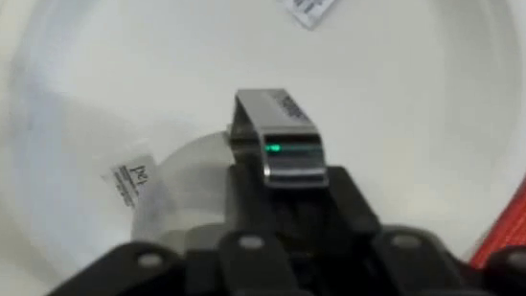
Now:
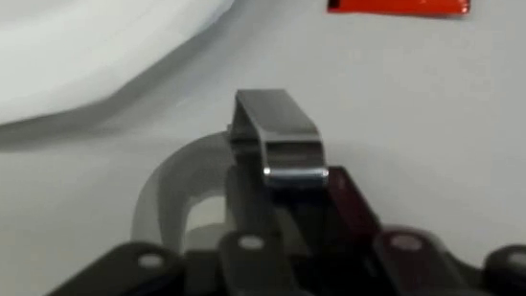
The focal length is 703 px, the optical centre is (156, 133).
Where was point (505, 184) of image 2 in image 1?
out of view
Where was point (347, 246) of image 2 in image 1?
on the gripper
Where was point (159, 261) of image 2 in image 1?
on the gripper
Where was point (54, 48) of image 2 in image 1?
hidden
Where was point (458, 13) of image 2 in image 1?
out of view
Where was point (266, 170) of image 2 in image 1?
on the gripper
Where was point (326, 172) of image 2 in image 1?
on the gripper
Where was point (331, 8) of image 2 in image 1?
out of view
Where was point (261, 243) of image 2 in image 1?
on the gripper
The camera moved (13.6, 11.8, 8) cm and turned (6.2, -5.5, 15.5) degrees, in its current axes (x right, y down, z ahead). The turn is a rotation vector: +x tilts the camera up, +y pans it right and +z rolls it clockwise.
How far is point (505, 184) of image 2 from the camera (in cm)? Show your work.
Same point in image 1: out of view, so can't triangulate
Depth by eye ≈ 26.8 cm
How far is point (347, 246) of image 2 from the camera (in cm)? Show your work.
Same point in image 1: it moves with the camera, so can't triangulate
Depth by eye ≈ 13.7 cm
